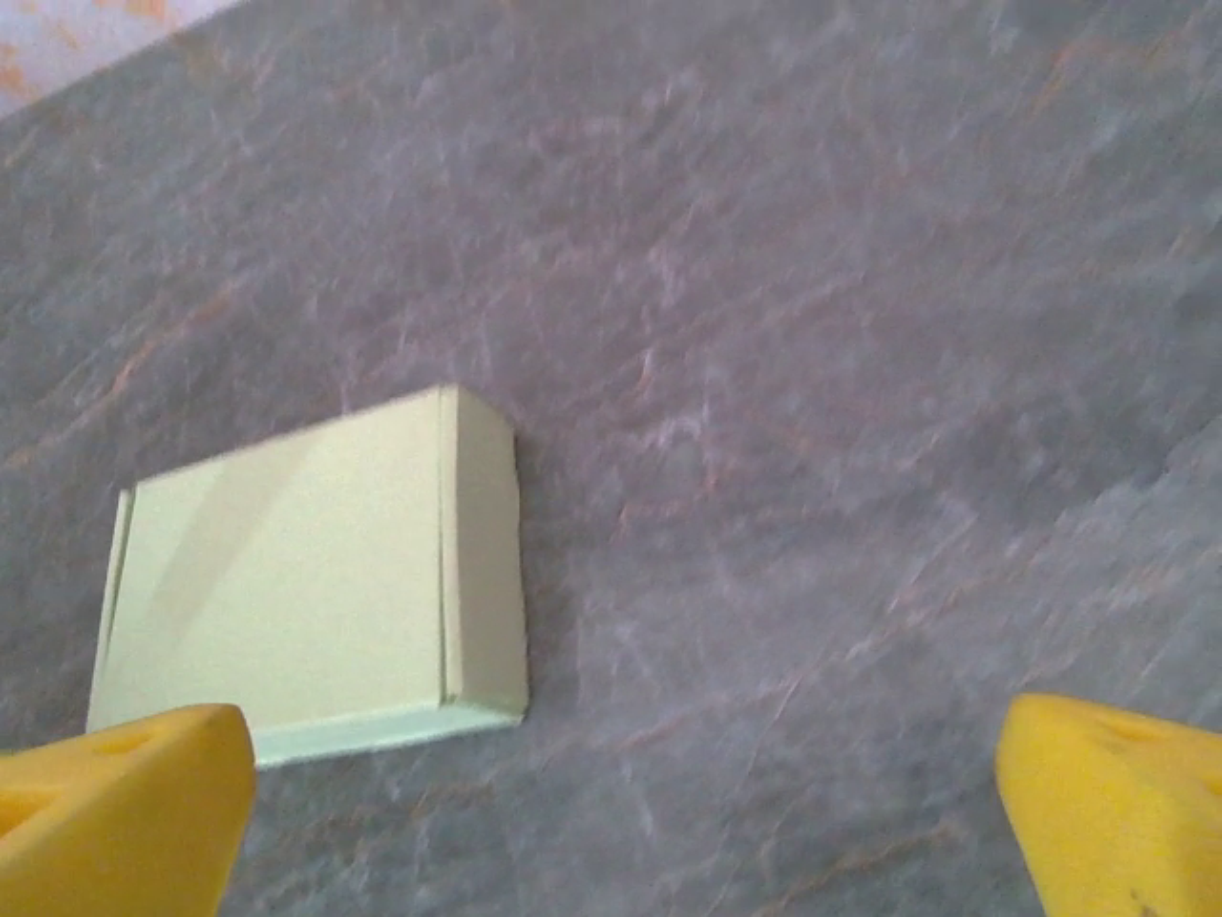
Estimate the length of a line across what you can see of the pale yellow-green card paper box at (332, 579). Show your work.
True size ≈ 15.4 cm
Edges: (102, 615), (517, 551)
Apparent size = √((517 − 102)² + (615 − 551)²) = 420 px
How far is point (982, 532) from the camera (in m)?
0.209
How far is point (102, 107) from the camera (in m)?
0.508
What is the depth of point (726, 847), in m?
0.204
